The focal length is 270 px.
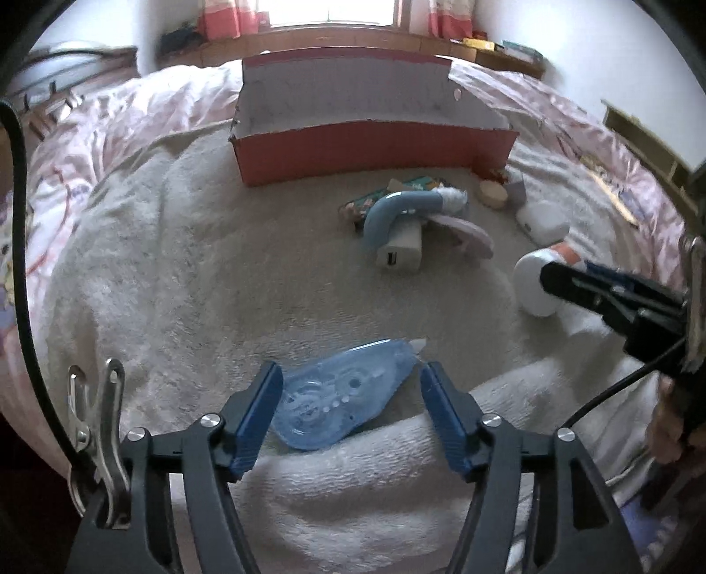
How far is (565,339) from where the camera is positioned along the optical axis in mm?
150

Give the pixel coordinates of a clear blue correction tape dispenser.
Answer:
(340, 404)

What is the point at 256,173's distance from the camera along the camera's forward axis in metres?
0.20

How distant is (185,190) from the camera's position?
0.20m

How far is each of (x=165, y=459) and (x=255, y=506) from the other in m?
0.05

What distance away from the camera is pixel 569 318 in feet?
0.52

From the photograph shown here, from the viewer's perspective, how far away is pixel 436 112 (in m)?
0.32

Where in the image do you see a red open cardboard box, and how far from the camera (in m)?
(374, 146), 0.202 m

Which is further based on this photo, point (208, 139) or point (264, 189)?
point (208, 139)

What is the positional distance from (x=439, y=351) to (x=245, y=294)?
11.9 centimetres

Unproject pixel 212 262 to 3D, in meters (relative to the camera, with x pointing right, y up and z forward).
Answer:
(-0.096, 0.024, 0.166)

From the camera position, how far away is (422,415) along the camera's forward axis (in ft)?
0.39

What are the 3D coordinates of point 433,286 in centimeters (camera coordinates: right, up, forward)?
(5.0, 0.7, 16.6)

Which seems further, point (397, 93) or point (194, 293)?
point (397, 93)

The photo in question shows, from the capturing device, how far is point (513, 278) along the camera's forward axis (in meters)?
0.15

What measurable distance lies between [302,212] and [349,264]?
0.06 m

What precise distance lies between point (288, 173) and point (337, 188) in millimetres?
44

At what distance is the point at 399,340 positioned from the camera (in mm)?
147

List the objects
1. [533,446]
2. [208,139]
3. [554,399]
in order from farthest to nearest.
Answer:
[208,139] → [554,399] → [533,446]
